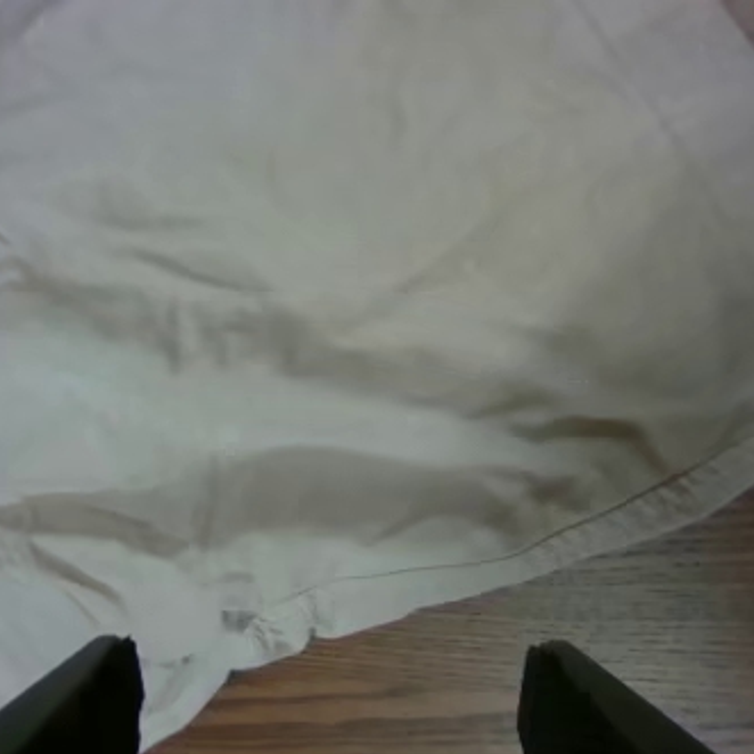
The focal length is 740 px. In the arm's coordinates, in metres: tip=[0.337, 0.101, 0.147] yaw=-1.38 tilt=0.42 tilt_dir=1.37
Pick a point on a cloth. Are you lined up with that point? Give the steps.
Cloth: pixel (358, 297)
Spot straight below the gripper: (520, 395)
Offset right in the picture ≈ -0.056 m
Offset up in the picture ≈ 0.028 m
Picture right, in the arm's axes = (cos(yaw), sin(yaw)) = (cos(-1.38), sin(-1.38)) = (0.190, -0.982)
Picture up, in the arm's axes = (-sin(yaw), cos(yaw)) = (0.982, 0.190)
Move = offset right × picture right + offset up × picture up = -0.056 × (0.190, -0.982) + 0.028 × (0.982, 0.190) = (0.017, 0.060) m
Target = tip + move = (0.337, 0.101) + (0.017, 0.060) = (0.354, 0.161) m
Distance to move = √(0.017² + 0.060²) = 0.062 m
Lined up (within 0.02 m)? 0.062 ≥ 0.02, so no
